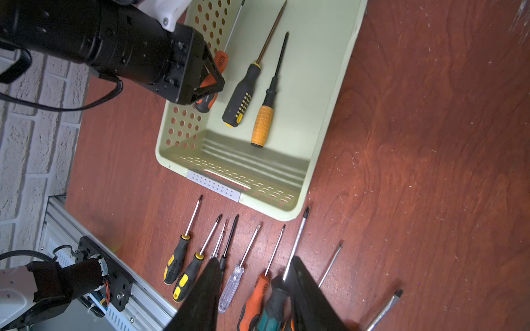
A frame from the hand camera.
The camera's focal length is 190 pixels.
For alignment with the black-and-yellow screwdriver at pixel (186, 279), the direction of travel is left.
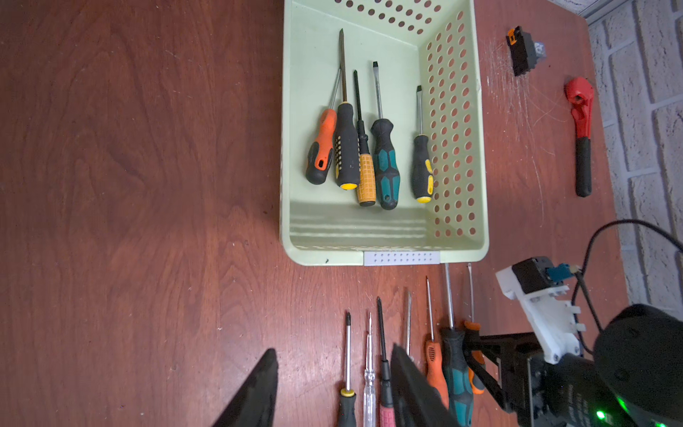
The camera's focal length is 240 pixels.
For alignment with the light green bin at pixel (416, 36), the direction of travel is right.
